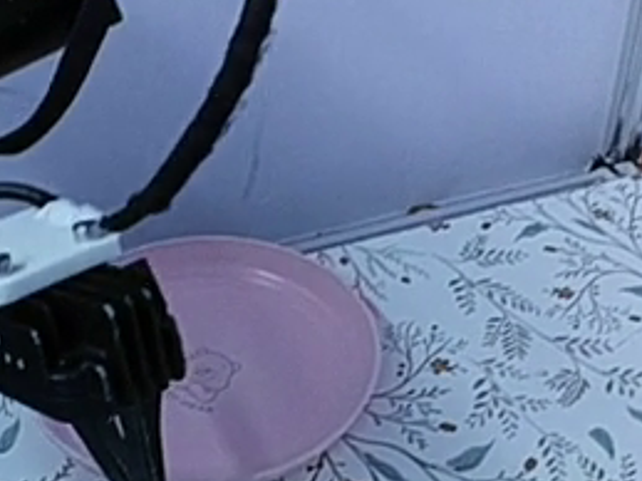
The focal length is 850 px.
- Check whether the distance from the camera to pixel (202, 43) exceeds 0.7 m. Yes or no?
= no
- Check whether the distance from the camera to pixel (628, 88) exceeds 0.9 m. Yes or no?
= no
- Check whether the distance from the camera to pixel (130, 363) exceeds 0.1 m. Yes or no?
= yes
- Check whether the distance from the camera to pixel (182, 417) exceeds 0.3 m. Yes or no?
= yes
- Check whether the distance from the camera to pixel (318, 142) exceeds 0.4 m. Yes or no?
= yes
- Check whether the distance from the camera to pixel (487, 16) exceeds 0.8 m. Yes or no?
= no
